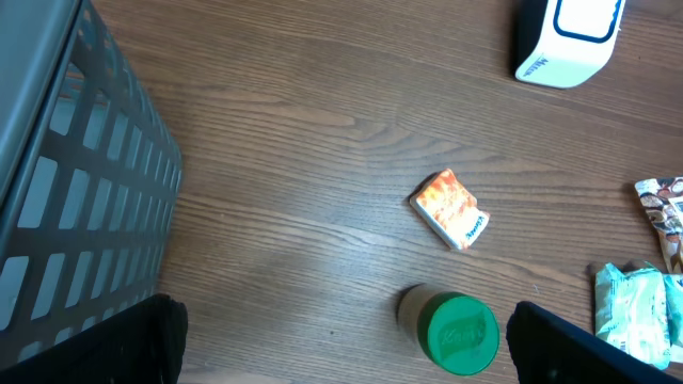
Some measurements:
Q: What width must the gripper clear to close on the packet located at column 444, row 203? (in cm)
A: That'd be about 5.4 cm.
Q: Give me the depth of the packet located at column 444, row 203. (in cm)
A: The packet located at column 444, row 203 sits about 36.4 cm away.
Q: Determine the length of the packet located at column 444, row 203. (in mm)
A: 78 mm or so.
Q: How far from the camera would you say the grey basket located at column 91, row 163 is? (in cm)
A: Roughly 15.8 cm.
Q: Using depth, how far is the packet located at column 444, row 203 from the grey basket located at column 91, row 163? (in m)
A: About 0.304 m.
